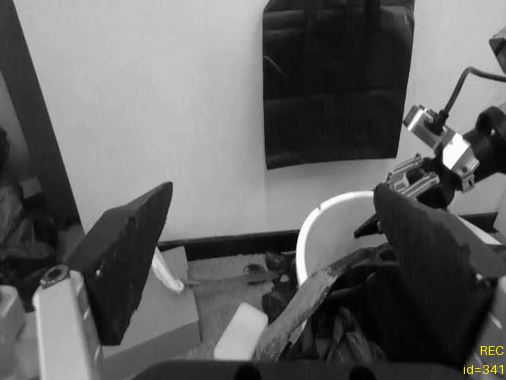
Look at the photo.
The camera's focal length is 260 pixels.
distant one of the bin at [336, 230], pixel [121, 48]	pixel [121, 48]
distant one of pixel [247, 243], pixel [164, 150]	pixel [247, 243]
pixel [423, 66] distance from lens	562 millimetres
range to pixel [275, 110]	536 millimetres
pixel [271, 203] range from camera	662 millimetres
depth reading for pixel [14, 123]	707 millimetres
